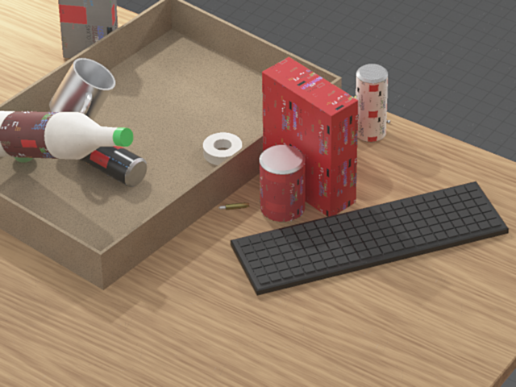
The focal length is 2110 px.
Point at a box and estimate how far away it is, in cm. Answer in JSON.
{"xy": [314, 131], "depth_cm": 338.3}
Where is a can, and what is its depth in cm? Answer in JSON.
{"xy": [282, 183], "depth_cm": 339.8}
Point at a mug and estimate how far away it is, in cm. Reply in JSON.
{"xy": [83, 89], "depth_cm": 350.6}
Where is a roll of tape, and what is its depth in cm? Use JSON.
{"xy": [219, 143], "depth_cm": 359.9}
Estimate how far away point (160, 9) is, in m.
3.82
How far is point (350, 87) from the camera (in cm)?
526.3
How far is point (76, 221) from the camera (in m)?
3.46
